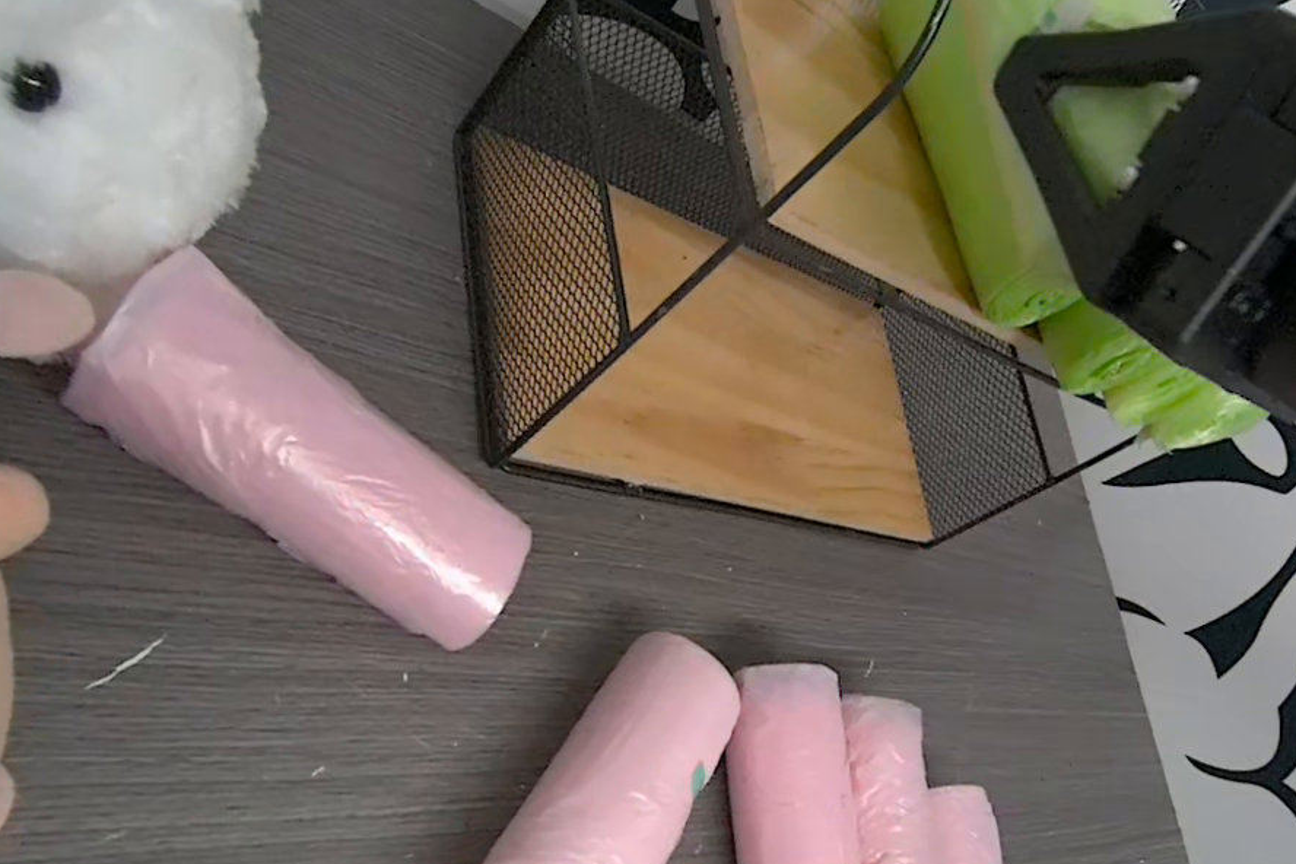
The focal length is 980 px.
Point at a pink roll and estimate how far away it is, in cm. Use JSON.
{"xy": [210, 396], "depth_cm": 28.1}
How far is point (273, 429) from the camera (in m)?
0.29
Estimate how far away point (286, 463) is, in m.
0.29
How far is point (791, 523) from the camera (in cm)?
52.7
